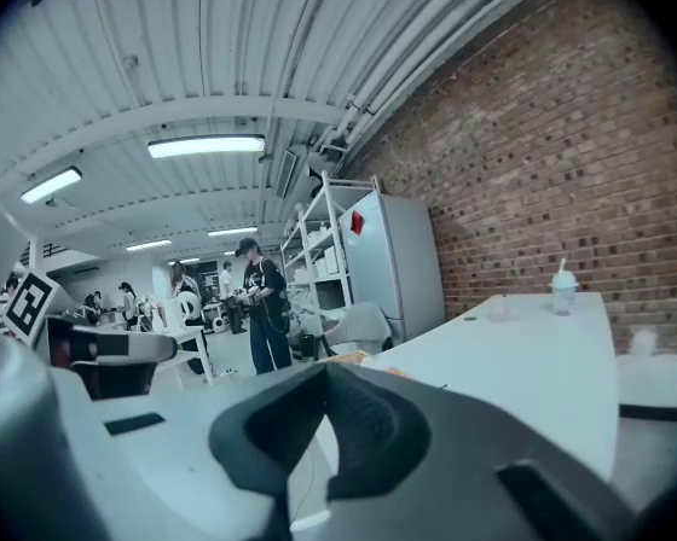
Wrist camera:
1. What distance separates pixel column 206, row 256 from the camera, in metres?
4.338 metres
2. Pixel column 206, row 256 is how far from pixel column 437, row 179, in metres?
5.410 metres
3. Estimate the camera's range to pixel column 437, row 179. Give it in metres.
1.306 metres
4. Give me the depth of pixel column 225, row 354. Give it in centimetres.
268.0 centimetres
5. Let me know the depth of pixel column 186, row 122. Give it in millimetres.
1260 millimetres
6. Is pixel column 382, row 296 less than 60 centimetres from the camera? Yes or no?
No
